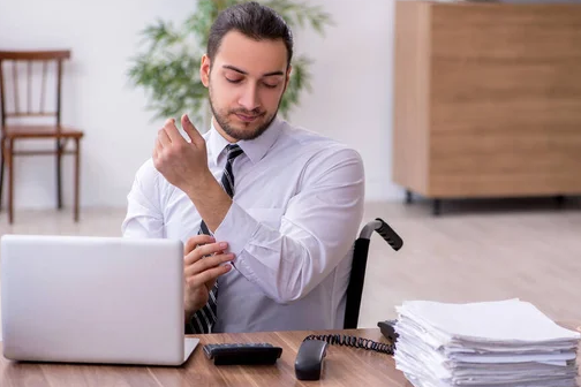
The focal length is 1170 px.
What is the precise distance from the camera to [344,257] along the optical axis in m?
2.51

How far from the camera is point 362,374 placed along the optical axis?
6.37 ft

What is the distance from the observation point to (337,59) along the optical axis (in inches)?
282

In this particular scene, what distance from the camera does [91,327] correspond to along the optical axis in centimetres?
194

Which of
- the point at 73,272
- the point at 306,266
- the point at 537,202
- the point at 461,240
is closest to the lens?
the point at 73,272

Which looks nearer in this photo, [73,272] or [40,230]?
[73,272]

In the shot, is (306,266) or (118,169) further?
(118,169)

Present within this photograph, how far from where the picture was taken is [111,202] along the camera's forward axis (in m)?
7.06

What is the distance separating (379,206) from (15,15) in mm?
2440

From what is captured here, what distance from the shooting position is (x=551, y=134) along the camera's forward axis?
22.5ft

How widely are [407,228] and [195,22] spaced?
1.69 m

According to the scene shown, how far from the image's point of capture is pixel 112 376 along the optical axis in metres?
1.92

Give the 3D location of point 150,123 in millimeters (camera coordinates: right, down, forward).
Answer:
(-833, -415, 6981)

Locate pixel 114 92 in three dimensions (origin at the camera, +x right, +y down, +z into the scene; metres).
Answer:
(-1.03, -0.59, 6.91)

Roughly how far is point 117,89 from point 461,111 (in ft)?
6.62

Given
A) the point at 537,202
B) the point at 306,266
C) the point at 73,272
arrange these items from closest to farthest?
the point at 73,272
the point at 306,266
the point at 537,202

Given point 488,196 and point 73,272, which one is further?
point 488,196

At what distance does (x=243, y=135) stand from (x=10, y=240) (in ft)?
2.27

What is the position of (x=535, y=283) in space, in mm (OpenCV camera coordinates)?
(1089, 402, 5206)

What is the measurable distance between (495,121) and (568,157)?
0.52m

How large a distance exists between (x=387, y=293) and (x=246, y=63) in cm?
277

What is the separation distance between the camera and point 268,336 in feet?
7.06

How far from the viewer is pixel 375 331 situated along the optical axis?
7.27 feet
